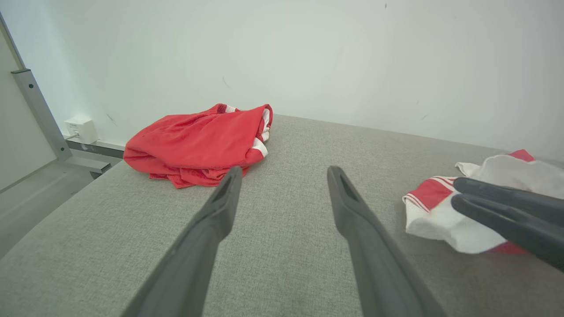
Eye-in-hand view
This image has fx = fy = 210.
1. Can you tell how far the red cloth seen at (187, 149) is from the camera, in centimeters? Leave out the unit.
27.2
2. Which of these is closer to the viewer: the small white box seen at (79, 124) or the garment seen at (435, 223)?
garment
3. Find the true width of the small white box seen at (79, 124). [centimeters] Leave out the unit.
10.1
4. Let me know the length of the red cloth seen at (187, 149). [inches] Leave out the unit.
7.9
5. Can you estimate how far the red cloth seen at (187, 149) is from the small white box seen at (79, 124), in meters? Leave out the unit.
0.816
